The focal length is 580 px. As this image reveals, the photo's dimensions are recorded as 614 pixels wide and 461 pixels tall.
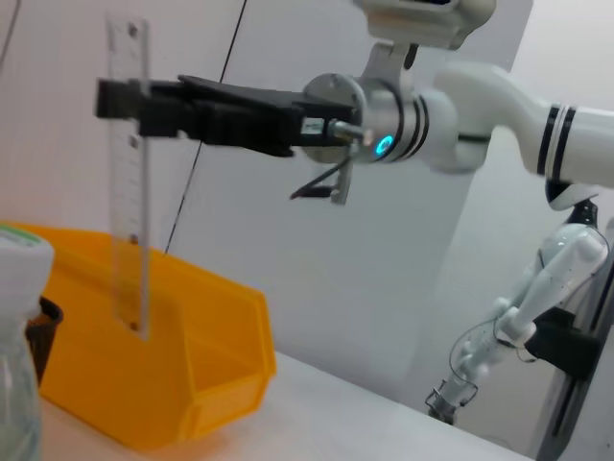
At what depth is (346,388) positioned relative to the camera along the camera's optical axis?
30.21 inches

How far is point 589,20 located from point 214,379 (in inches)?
86.74

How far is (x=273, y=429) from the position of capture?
0.56m

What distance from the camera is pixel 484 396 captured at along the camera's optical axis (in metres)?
2.17

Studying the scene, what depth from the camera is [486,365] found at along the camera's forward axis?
1851 mm

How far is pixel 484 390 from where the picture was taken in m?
2.17

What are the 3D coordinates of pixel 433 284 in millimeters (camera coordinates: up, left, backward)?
(-74, -188, -831)

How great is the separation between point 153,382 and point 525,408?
2.00 metres

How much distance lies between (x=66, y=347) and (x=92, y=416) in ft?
0.19

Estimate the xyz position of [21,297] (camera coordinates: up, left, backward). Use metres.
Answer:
(-0.017, 0.072, -0.153)

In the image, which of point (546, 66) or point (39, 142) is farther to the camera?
point (546, 66)

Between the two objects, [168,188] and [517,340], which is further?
[517,340]

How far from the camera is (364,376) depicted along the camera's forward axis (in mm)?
851

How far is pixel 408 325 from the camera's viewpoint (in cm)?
84.0

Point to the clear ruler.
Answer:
(129, 173)

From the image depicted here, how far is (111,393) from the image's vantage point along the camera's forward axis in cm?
44.1

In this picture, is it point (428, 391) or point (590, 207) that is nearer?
point (590, 207)

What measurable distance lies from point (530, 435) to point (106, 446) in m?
2.02
